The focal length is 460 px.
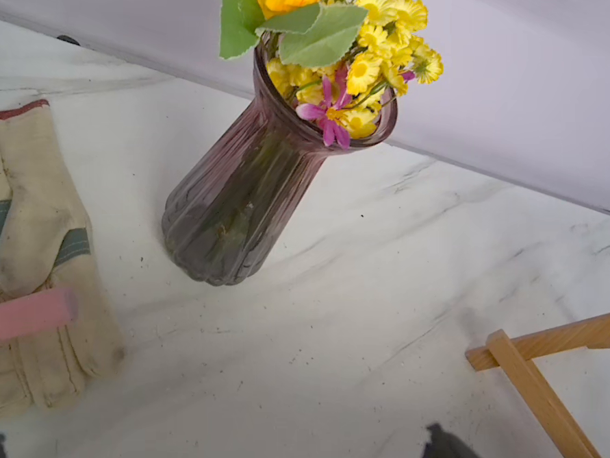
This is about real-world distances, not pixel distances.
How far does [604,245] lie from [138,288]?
0.725m

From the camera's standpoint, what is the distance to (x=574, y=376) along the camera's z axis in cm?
62.6

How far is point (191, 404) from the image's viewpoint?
368mm

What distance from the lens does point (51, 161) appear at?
370 mm

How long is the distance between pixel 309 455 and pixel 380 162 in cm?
34.9

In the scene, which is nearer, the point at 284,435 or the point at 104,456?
the point at 104,456

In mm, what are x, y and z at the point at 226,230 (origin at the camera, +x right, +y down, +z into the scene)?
(-63, 0, 356)

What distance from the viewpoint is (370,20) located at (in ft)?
0.742

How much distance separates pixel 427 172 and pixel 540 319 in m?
0.216

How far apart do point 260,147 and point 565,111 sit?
1.745ft

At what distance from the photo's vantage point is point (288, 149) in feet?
0.948

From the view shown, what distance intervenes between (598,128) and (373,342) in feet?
1.508

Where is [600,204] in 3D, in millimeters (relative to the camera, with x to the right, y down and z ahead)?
(487, -43, 883)

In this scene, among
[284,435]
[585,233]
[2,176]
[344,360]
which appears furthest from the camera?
[585,233]

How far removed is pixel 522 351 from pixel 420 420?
12.9cm

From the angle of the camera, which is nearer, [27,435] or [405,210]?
[27,435]

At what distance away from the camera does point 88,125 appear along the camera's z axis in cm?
41.9

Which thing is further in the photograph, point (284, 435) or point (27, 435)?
point (284, 435)

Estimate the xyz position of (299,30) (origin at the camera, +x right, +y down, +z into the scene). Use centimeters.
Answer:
(-0.3, -8.0, 19.5)

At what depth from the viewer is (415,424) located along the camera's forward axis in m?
0.474

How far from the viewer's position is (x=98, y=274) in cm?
36.1

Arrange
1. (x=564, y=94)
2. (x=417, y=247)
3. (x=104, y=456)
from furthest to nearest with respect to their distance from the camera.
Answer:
1. (x=564, y=94)
2. (x=417, y=247)
3. (x=104, y=456)

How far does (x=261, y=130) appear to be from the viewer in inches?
11.47
